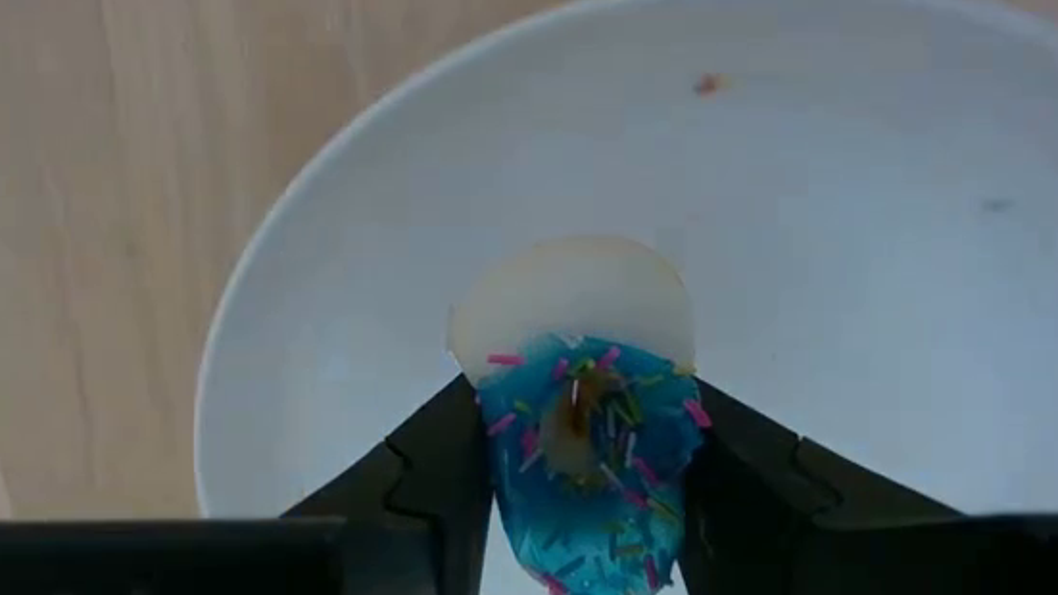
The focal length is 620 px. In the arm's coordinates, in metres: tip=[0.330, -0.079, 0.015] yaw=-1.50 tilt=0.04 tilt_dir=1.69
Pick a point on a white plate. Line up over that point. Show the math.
White plate: pixel (870, 196)
Spot straight below the gripper: (563, 379)
Error right in the image ≈ 0.049 m
Error up in the image ≈ 0.033 m
Image right, in the arm's axes = (cos(yaw), sin(yaw)) = (cos(-1.50), sin(-1.50)) = (0.071, -0.997)
Image up, in the arm's axes = (-sin(yaw), cos(yaw)) = (0.997, 0.071)
Move = error right × image right + error up × image up = 0.049 × (0.071, -0.997) + 0.033 × (0.997, 0.071) = (0.036, -0.047) m
Target = tip + move = (0.330, -0.079) + (0.036, -0.047) = (0.366, -0.126) m
Distance to move = √(0.036² + (-0.047)²) = 0.059 m
Lined up before the move (within 0.02 m)? 0.059 ≥ 0.02, so no
